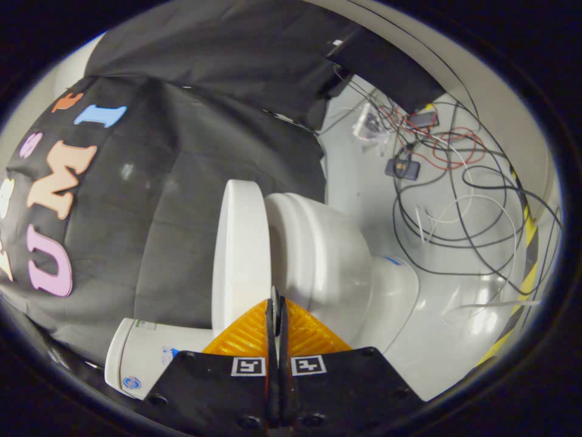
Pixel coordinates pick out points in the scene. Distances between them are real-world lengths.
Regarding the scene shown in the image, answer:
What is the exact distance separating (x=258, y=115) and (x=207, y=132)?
0.885ft

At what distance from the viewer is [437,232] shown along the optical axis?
13.90 inches

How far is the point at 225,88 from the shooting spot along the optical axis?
742 millimetres

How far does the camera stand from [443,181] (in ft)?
1.154

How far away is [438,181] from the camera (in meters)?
0.366

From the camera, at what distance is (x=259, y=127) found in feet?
2.698

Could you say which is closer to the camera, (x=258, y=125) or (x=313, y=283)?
(x=313, y=283)

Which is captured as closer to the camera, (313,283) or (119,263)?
(313,283)

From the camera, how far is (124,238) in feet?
1.686

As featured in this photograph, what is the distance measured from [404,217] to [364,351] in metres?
0.470

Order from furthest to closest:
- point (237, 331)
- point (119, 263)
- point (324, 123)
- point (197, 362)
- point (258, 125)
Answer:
point (324, 123), point (258, 125), point (119, 263), point (237, 331), point (197, 362)

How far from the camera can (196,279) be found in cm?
61.7

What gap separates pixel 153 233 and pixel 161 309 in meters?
0.314

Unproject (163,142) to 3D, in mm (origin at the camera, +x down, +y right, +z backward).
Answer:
(-369, -512, -639)

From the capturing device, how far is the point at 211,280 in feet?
2.097

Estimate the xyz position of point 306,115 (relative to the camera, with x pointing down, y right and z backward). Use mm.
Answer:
(-639, 93, -936)

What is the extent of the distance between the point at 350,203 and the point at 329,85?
0.789 meters

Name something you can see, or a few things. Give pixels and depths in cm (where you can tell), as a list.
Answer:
- small dark box (403, 169): 46.3 cm
- glossy white floor (448, 340)
- bowl (333, 261)
